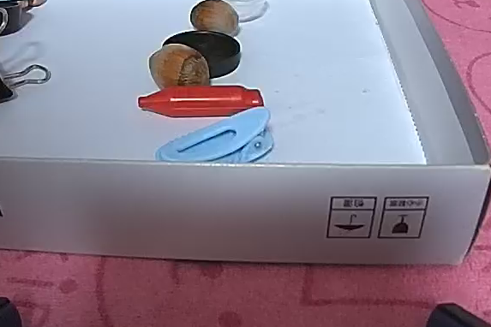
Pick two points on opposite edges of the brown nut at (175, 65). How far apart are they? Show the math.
Physical size ≈ 2.2 cm
Opposite edges: (150, 67), (206, 63)
Apparent size = √((206 - 150)² + (67 - 63)²) = 56 px
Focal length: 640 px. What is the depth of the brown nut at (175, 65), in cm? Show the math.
Depth = focal length · physical size / apparent size = 640 · 2.2 / 56 = 25.1 cm
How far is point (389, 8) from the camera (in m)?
0.29
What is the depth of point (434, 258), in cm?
17.2
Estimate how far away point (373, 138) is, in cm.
22.5
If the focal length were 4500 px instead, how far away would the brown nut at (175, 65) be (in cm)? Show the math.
Depth = focal length · physical size / apparent size = 4500 · 2.2 / 56 = 176.8 cm
